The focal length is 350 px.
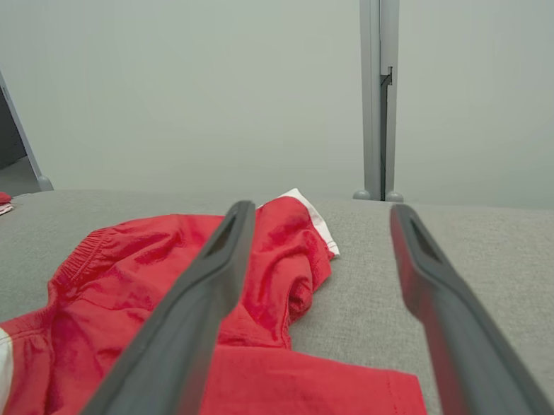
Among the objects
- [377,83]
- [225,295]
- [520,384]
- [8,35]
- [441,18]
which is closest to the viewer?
[520,384]

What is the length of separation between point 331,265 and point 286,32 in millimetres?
516

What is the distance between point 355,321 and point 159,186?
80.4 centimetres

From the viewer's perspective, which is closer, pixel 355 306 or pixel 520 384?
pixel 520 384

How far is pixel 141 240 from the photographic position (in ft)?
1.141

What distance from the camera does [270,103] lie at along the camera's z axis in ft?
2.405

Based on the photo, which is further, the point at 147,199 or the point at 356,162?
the point at 356,162

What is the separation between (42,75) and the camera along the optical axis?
936mm

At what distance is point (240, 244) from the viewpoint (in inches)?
3.66

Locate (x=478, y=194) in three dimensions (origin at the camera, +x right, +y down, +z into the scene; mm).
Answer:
(406, -27, 647)

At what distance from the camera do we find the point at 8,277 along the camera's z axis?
1.275 ft

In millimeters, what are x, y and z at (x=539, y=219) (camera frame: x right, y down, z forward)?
(302, 15, 358)

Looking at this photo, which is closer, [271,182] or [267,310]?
[267,310]

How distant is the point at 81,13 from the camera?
0.809 m

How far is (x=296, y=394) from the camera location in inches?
7.57

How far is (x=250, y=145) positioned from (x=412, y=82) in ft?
1.230

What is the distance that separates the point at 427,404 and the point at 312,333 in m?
0.090

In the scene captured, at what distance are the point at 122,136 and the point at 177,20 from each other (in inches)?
13.35

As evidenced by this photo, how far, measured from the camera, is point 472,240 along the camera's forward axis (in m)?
0.331

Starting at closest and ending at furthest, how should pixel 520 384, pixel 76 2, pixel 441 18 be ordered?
pixel 520 384
pixel 441 18
pixel 76 2

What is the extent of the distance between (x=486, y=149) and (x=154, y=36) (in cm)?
72.6

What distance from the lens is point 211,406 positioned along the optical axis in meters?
0.204

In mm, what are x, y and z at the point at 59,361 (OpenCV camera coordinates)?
(-146, 104, 255)
